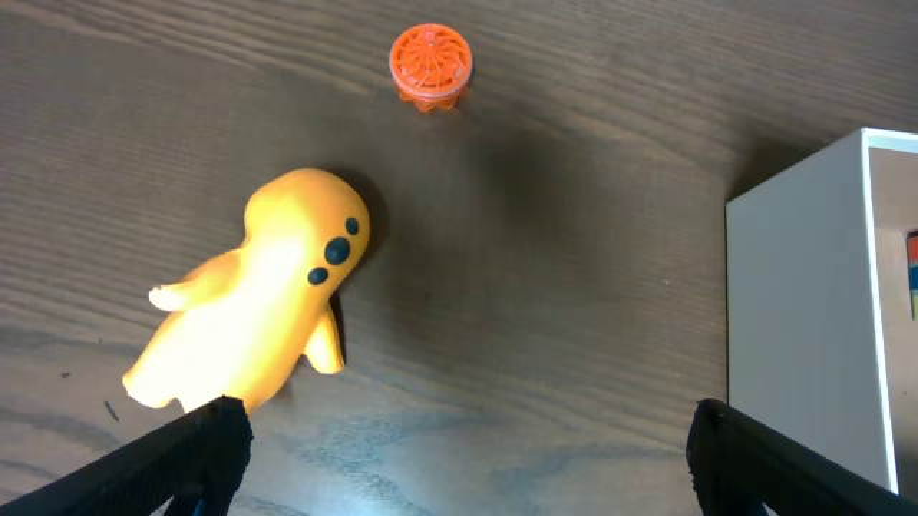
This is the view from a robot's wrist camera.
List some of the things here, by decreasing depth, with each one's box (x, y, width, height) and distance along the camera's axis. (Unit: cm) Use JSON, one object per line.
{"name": "orange plastic cap", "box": [390, 23, 83, 89], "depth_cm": 28.7}
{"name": "yellow ghost toy", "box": [123, 169, 247, 244], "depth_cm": 21.0}
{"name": "white box", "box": [727, 129, 191, 364], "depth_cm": 20.7}

